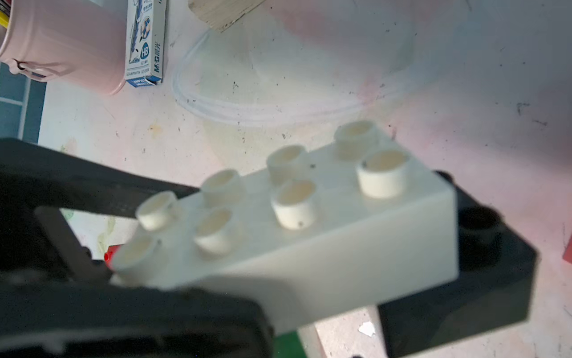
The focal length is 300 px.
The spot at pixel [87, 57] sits 0.327 m from the camera.
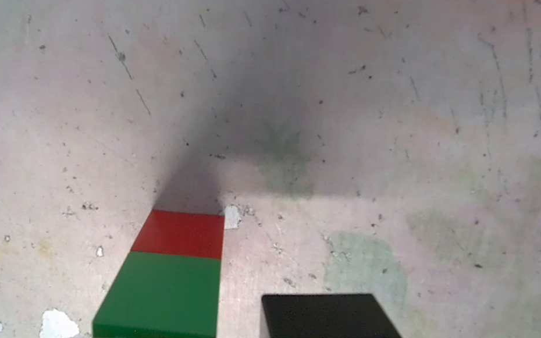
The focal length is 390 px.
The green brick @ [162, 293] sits 0.110 m from the camera.
